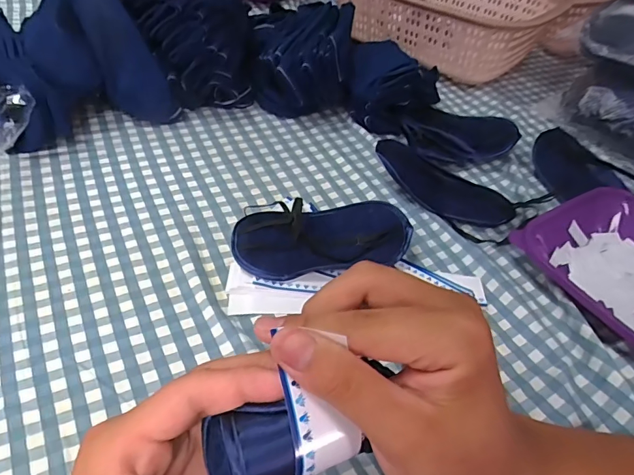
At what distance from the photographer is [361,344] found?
0.188 m

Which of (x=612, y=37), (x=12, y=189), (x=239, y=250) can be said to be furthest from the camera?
(x=612, y=37)

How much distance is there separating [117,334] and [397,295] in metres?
0.260

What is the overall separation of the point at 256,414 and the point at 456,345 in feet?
0.294

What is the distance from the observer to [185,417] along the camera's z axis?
0.617 ft

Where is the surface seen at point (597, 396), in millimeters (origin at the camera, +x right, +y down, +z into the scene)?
(225, 127, 349)

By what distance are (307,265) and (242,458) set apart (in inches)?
9.63

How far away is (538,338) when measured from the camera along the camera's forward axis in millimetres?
381

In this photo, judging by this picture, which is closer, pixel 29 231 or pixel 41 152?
pixel 29 231

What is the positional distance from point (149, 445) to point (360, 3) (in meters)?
0.697

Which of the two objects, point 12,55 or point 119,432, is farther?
point 12,55

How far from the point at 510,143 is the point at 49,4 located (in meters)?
0.572

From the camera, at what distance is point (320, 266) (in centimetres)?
41.3

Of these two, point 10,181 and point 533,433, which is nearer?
point 533,433

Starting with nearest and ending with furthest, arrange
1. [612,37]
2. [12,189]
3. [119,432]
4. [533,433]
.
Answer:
[119,432]
[533,433]
[12,189]
[612,37]

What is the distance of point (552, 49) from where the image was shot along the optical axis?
0.754m

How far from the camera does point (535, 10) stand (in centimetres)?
69.4

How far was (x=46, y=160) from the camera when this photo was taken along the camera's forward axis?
497 mm

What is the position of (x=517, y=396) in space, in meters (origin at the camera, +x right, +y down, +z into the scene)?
(0.161, 0.128, 0.351)

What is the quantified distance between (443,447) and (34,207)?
1.464 ft

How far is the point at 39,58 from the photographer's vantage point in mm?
479

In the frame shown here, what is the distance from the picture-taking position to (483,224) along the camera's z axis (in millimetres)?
469

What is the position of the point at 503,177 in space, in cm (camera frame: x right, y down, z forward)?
(22.8, -7.3, 53.6)
